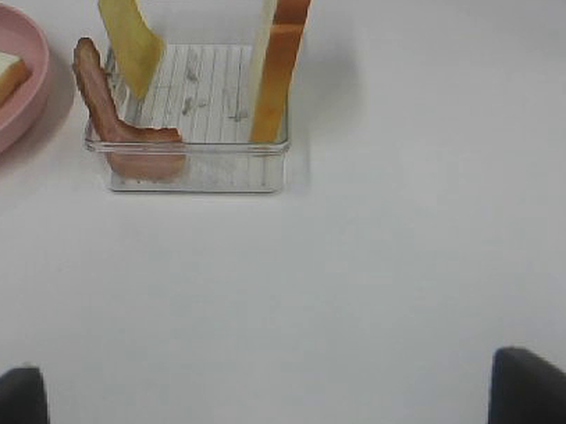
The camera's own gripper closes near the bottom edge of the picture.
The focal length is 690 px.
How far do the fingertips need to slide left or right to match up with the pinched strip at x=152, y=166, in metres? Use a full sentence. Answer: Seen from the wrist camera, the pinched strip at x=152, y=166 is offset from the fingertips by 0.064 m to the left.
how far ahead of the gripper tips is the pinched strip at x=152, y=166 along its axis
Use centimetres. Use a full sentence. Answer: Projected onto the approach axis, the distance from the fingertips to the pinched strip at x=152, y=166 comes to 34.5 cm.
